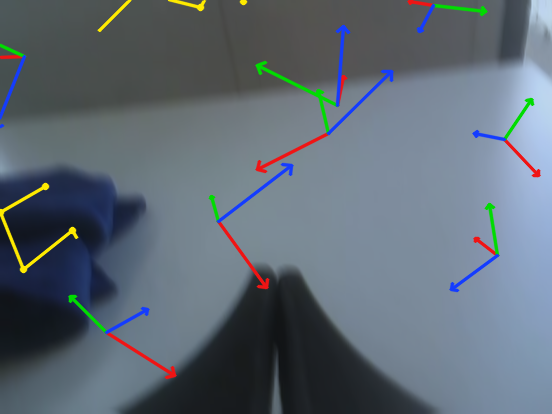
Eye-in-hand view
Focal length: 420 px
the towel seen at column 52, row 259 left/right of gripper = left
